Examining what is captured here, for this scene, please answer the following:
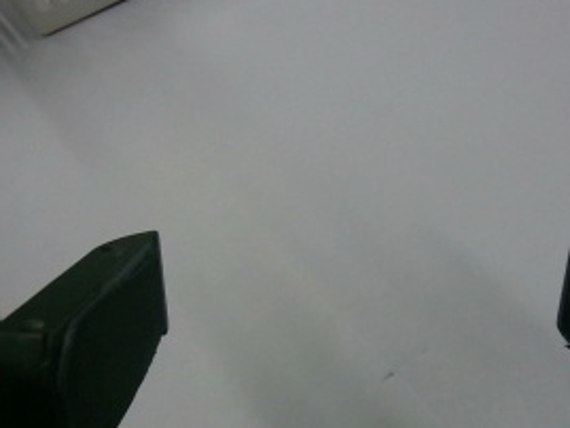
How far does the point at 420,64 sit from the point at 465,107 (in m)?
0.044

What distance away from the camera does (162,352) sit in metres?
0.203

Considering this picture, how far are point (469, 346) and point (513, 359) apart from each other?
0.018 metres

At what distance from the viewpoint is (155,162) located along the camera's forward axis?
0.265 meters

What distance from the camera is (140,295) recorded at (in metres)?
0.084

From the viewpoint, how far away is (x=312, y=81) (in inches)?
11.29

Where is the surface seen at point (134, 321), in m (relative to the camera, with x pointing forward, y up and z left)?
(0.082, -0.019, 0.026)

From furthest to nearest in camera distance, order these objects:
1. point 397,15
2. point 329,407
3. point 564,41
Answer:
1. point 397,15
2. point 564,41
3. point 329,407

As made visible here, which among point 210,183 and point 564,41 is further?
point 564,41

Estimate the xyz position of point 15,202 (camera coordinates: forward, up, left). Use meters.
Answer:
(0.261, 0.006, 0.145)

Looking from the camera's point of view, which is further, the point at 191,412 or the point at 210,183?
the point at 210,183

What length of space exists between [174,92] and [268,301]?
15.7 cm

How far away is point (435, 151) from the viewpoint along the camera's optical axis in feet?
0.803

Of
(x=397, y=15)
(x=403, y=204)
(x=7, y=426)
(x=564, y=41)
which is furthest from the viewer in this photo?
(x=397, y=15)

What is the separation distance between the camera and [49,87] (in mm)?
313

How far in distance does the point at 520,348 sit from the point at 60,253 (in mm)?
220

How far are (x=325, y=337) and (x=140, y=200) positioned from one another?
0.408 ft

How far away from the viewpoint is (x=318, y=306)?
205 mm

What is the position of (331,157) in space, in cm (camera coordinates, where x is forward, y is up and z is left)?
(25.1, 3.1, -2.6)

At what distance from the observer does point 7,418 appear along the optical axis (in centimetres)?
6.3

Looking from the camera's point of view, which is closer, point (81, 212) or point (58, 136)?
point (81, 212)

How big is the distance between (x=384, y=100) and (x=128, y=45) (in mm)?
183

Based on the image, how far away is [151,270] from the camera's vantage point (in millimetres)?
89
